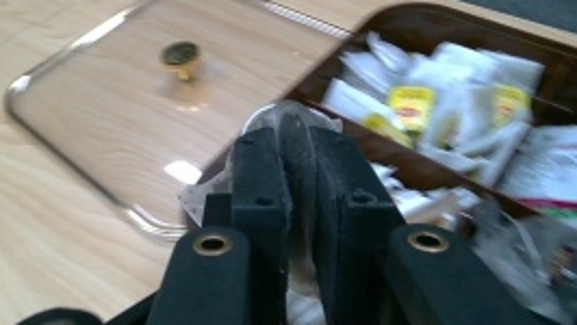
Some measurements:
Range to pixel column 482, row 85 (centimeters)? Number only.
30.8
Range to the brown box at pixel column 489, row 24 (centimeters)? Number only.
33.4
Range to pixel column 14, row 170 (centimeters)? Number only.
34.8
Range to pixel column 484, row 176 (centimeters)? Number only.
27.8
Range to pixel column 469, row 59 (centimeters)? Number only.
32.8
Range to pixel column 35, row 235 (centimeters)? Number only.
31.2
